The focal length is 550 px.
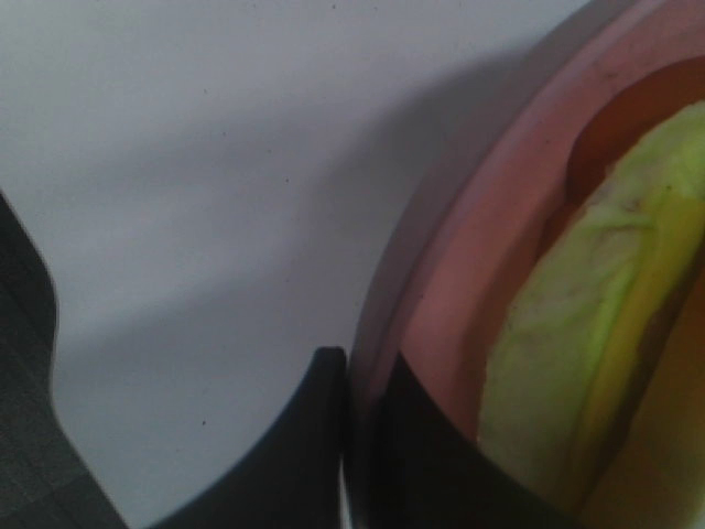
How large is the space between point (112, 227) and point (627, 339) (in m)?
0.16

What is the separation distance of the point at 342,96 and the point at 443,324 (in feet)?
0.39

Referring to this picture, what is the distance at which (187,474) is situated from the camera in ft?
0.76

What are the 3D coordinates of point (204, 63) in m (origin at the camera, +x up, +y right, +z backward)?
(0.061, -0.050, -0.188)

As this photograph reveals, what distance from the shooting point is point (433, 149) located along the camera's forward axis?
0.23m

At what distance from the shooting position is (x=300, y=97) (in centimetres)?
20.3

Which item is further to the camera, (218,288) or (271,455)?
(218,288)

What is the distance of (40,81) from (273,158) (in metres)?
0.08

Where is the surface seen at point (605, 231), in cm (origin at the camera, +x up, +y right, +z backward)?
(0.2, 5.0, -11.0)

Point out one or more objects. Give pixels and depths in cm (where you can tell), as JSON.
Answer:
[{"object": "plate", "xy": [463, 276]}, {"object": "sandwich", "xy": [574, 320], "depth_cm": 11.0}]

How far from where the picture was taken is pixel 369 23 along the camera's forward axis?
0.20m

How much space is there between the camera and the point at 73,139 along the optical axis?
181 mm

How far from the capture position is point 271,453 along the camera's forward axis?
0.08m

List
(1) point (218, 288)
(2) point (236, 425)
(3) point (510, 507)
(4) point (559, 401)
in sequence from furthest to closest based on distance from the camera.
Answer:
1. (2) point (236, 425)
2. (1) point (218, 288)
3. (4) point (559, 401)
4. (3) point (510, 507)

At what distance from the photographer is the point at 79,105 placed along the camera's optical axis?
0.588 feet

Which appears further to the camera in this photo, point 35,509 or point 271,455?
point 35,509

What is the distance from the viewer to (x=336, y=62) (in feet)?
0.67

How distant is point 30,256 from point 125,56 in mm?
74
